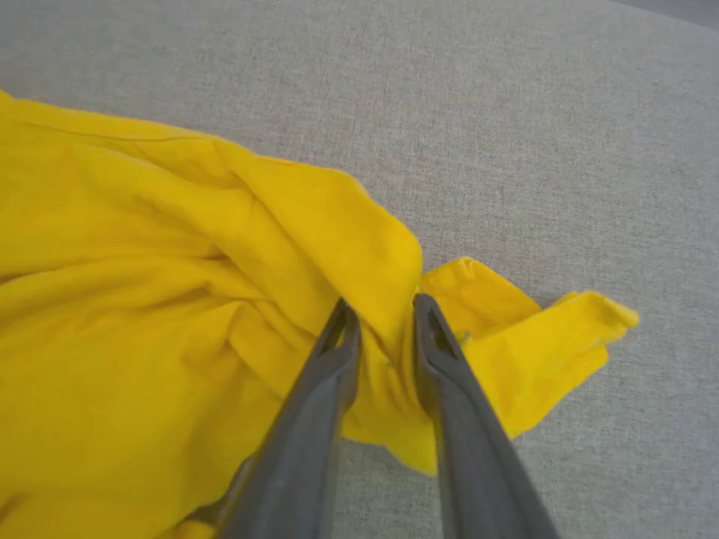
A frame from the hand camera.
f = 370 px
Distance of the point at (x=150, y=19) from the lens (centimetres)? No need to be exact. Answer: ~20 cm
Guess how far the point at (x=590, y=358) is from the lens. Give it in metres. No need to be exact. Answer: ~0.14 m
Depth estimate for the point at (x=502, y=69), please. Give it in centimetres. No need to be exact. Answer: ~20 cm
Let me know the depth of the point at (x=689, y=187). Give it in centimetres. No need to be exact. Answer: ~18 cm
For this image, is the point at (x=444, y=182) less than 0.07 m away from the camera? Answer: No
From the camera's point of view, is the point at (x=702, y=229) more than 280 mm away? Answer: No
